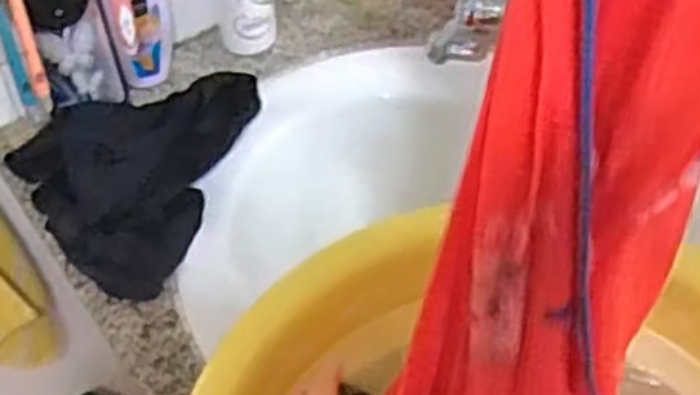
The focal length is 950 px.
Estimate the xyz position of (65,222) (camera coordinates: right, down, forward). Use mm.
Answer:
(-242, 21, 793)

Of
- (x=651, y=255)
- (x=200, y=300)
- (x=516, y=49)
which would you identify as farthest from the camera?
(x=200, y=300)

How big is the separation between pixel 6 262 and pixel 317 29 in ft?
1.307

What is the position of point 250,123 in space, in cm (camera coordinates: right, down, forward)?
(-9.2, -6.8, 86.7)

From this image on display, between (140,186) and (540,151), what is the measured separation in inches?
22.20

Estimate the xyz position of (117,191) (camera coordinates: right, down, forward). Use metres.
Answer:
(-0.197, -0.005, 0.791)

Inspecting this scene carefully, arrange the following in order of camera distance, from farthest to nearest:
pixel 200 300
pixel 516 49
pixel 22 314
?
pixel 22 314
pixel 200 300
pixel 516 49

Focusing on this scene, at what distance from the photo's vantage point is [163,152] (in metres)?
0.814

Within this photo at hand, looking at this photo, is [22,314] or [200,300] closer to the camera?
[200,300]

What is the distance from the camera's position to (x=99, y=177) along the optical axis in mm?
785

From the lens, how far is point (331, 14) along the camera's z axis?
1003 mm

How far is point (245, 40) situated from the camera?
37.05 inches

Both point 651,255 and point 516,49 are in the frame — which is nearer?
point 516,49

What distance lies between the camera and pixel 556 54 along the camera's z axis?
0.263 m

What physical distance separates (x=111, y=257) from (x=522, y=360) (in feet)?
1.589

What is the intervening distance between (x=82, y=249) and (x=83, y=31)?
0.681 feet

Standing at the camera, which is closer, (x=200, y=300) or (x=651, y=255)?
(x=651, y=255)

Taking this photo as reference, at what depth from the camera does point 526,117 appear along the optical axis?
0.282m

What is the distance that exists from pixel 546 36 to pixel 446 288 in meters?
0.127

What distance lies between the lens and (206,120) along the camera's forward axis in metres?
0.831

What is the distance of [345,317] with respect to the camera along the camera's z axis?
56.7cm

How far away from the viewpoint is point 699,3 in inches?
9.28

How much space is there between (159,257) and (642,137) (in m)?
0.570
